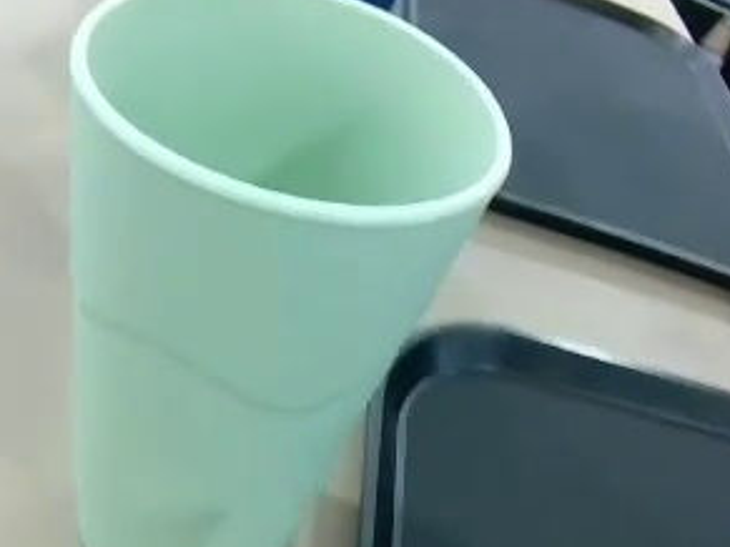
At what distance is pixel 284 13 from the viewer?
210mm

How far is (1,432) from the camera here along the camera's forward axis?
0.923 feet

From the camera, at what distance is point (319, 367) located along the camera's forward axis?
176 millimetres

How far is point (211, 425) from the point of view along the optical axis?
187 millimetres

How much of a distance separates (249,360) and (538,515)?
184 millimetres

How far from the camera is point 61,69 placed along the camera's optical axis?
447 mm

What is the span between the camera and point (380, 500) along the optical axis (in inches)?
11.62

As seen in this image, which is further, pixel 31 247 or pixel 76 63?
pixel 31 247

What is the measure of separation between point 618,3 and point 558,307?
0.400 m

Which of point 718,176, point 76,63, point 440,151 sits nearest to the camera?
point 76,63

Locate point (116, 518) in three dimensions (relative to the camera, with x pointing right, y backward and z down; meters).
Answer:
(-0.066, -0.228, 0.064)

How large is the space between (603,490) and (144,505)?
19.1 cm

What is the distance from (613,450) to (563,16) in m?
0.433

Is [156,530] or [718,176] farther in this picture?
[718,176]

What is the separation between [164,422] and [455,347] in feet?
0.609

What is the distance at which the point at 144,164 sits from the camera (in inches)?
5.74

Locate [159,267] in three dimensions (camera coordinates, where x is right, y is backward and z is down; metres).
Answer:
(-0.036, -0.159, -0.001)

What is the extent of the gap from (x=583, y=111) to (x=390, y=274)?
17.38 inches

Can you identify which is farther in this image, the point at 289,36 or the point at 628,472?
the point at 628,472

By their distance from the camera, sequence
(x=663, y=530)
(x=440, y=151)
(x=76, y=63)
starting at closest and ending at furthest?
1. (x=76, y=63)
2. (x=440, y=151)
3. (x=663, y=530)

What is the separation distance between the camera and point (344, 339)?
0.173 meters

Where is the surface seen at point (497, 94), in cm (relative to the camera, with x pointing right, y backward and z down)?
(8.2, -54.7, -11.1)

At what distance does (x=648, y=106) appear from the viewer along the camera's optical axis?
1.997 ft
